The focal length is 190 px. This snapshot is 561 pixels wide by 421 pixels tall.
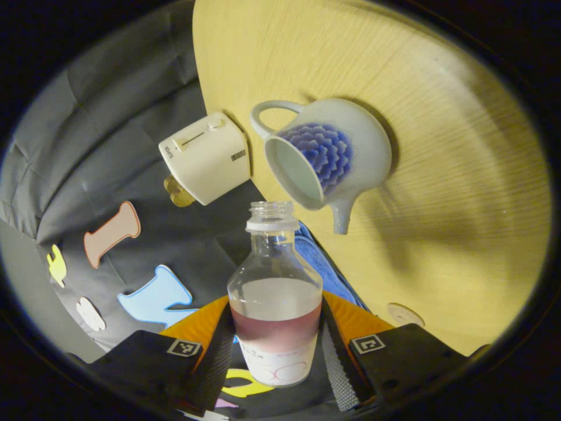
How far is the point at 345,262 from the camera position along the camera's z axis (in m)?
0.342

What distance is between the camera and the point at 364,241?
0.782 feet

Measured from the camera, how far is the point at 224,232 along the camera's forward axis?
53.2cm

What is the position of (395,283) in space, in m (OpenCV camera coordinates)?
(0.174, 0.122, 0.222)

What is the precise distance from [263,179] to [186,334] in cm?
41.5

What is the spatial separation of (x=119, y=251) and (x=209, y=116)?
559mm

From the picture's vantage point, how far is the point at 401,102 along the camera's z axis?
0.080 metres

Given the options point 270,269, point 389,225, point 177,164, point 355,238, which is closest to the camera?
point 270,269

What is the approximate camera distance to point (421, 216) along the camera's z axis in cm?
12.8

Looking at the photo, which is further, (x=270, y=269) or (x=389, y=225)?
(x=389, y=225)

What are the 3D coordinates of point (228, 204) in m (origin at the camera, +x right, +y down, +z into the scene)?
(-0.157, -0.022, 0.551)

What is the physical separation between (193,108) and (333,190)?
0.547m

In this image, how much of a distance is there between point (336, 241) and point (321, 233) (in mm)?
42

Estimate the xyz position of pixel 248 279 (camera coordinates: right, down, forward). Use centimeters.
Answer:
(-1.8, 4.5, 10.1)

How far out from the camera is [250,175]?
50.2 centimetres

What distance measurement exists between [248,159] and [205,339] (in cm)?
40.0

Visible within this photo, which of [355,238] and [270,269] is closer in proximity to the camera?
[270,269]

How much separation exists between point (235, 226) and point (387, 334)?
51.7 centimetres

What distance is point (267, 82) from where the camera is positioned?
16.7 cm

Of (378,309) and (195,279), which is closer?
(378,309)

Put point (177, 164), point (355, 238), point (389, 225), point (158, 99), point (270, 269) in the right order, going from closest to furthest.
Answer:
1. point (270, 269)
2. point (389, 225)
3. point (355, 238)
4. point (177, 164)
5. point (158, 99)

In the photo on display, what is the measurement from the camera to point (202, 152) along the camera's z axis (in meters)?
0.317

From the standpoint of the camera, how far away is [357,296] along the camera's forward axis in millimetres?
382
